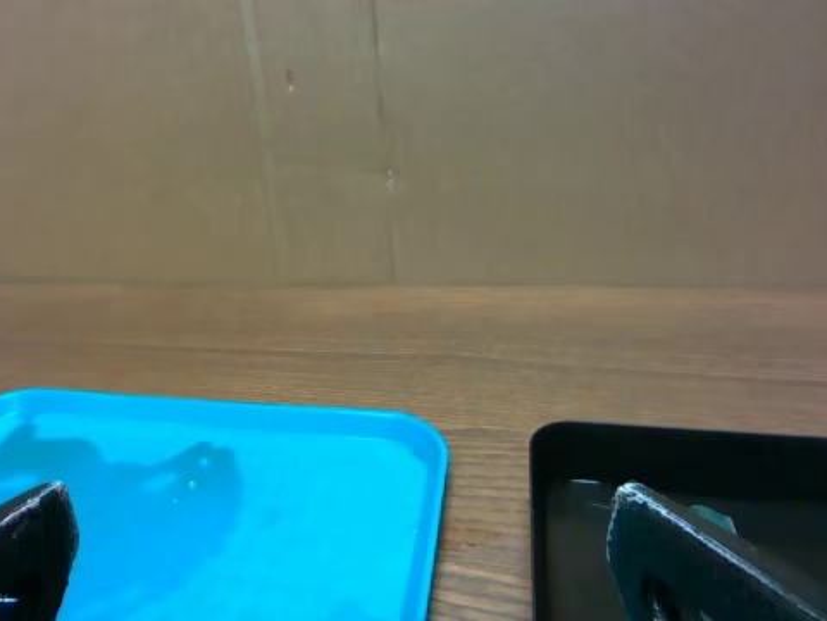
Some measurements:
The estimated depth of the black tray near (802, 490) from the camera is 302 mm.
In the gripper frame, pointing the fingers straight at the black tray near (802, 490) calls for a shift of 251 mm to the right and 144 mm down.
